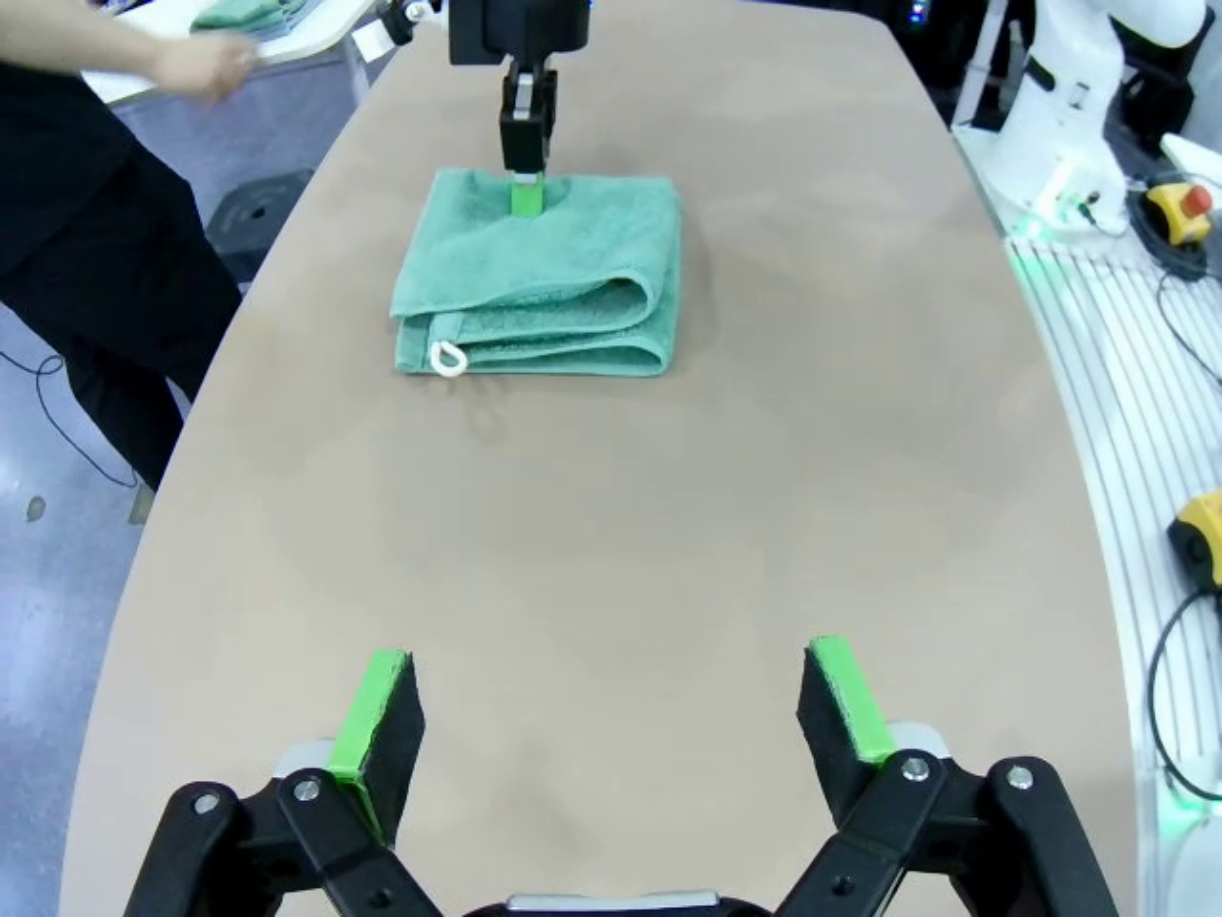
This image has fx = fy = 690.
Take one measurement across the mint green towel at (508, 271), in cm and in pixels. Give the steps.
Real size ≈ 18.6 cm
Endpoints: (402, 270), (679, 275)
Size in pixels = √((679 - 402)² + (275 - 270)²) = 277 px
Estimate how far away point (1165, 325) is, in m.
0.626
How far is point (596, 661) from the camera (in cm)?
33.1
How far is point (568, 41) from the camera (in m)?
0.378
